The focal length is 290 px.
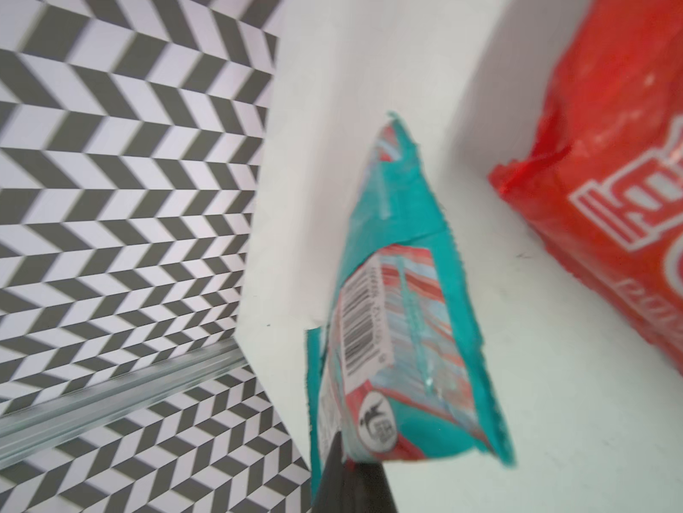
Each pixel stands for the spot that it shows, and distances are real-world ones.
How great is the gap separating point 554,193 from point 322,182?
160 mm

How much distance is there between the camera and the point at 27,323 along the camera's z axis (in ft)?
0.84

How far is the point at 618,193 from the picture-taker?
0.07 m

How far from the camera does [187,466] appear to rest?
34.2 centimetres

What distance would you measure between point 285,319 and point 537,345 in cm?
22.9

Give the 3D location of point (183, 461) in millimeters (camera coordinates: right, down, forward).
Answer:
(-199, 240, 343)

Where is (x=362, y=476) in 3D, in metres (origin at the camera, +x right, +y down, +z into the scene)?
(0.005, 0.047, 0.064)

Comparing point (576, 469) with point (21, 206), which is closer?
point (576, 469)

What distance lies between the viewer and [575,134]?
7.4cm

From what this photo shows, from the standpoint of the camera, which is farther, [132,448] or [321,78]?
[132,448]

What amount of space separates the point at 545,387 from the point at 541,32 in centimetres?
13.4

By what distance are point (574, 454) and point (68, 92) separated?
0.33 m

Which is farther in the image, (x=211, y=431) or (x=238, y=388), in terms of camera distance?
(x=238, y=388)

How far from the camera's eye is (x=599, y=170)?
0.226 feet

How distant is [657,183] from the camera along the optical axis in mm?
62

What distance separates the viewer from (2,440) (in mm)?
276

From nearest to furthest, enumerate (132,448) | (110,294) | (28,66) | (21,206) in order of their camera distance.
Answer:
(28,66)
(21,206)
(110,294)
(132,448)

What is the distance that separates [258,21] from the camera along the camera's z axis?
222 millimetres

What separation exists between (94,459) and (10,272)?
0.23m

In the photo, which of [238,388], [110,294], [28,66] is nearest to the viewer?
[28,66]

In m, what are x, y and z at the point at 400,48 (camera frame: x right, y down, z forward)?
(0.030, -0.099, 0.152)

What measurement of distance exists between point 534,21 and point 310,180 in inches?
5.97

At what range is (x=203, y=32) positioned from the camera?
209 millimetres
